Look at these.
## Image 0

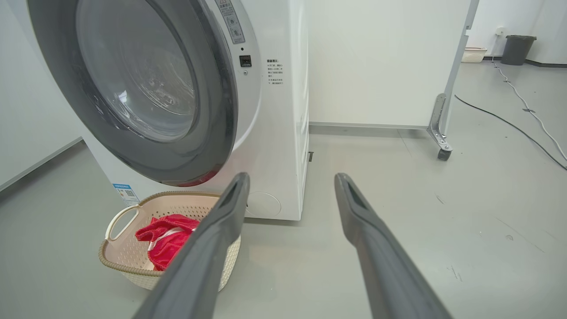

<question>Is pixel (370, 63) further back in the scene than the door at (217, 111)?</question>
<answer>Yes.</answer>
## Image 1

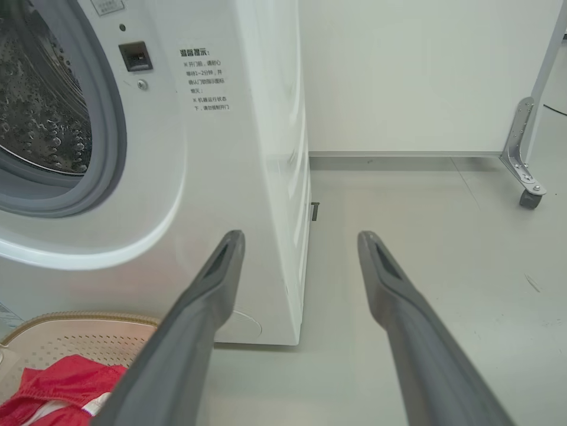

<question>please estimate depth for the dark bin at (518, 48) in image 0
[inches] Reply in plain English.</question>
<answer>Maybe 80.1 inches.</answer>
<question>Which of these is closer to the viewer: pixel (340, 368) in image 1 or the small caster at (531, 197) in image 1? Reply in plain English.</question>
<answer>Pixel (340, 368) in image 1, I think.</answer>
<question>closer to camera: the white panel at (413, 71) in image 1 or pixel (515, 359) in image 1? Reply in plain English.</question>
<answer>Looks like pixel (515, 359) in image 1.</answer>
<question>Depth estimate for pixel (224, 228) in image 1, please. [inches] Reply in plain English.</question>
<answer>Somewhere near 12.0 inches.</answer>
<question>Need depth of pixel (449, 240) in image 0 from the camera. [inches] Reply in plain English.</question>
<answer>Maybe 22.1 inches.</answer>
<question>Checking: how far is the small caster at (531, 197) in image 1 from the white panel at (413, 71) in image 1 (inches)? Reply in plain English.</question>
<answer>Around 16.1 inches, point to point.</answer>
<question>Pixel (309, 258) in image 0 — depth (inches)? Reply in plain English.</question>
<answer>It's 21.4 inches away.</answer>
